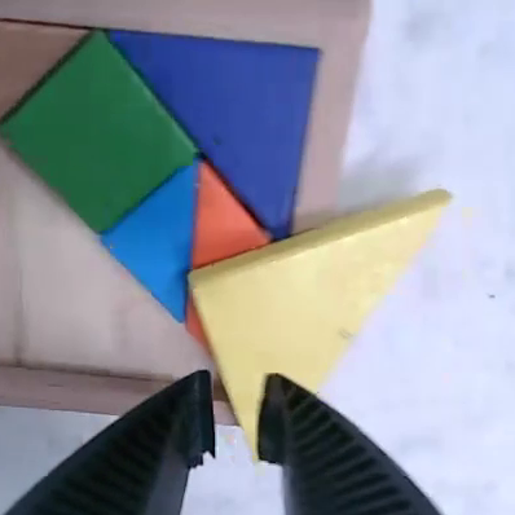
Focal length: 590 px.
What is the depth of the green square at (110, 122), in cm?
15.5
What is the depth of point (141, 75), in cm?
14.1
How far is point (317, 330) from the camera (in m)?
0.174
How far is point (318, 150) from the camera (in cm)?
14.8
